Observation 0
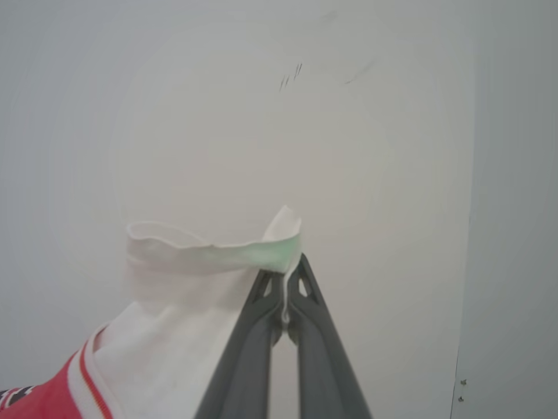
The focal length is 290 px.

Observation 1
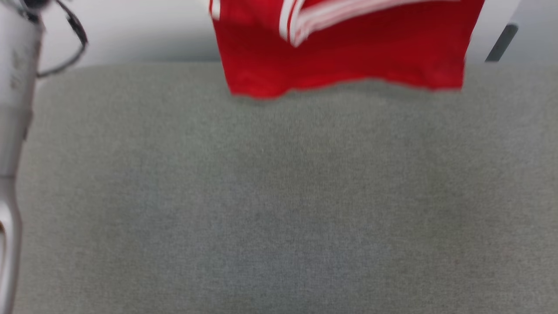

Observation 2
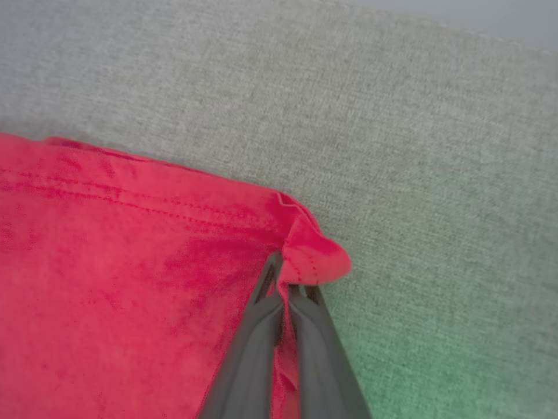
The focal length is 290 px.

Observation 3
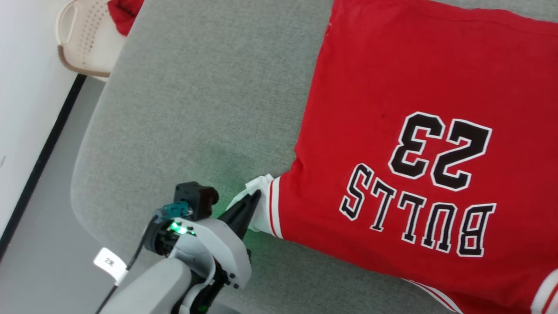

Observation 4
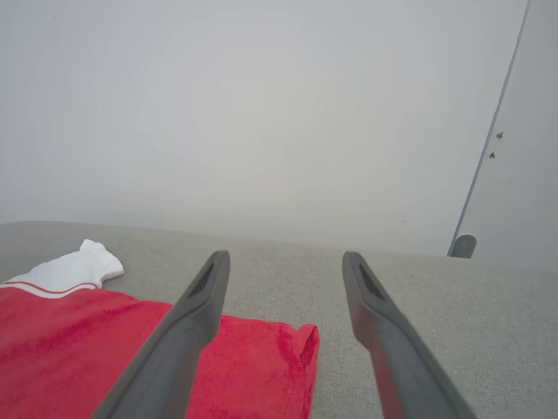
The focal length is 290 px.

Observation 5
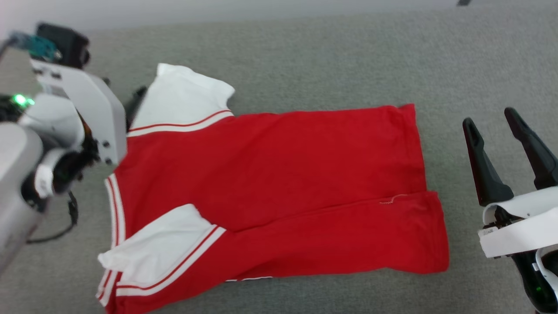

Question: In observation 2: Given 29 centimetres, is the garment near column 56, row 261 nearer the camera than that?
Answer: Yes.

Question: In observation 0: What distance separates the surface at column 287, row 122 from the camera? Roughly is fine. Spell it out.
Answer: Thirty-six centimetres.

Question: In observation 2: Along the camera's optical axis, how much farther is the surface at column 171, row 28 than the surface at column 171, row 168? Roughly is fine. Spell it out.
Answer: Two centimetres.

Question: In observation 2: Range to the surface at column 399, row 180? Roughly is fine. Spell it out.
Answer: Eleven centimetres.

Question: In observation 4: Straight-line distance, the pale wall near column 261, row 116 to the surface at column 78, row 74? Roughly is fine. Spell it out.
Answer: Thirty-five centimetres.

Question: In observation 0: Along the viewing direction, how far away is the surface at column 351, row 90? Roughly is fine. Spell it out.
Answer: Thirty-six centimetres.

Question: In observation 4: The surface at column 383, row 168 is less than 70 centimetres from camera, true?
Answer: Yes.

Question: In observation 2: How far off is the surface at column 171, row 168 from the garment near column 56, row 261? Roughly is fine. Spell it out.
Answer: Six centimetres.

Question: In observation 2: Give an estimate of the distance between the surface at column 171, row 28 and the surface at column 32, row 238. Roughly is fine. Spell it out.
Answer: Twelve centimetres.

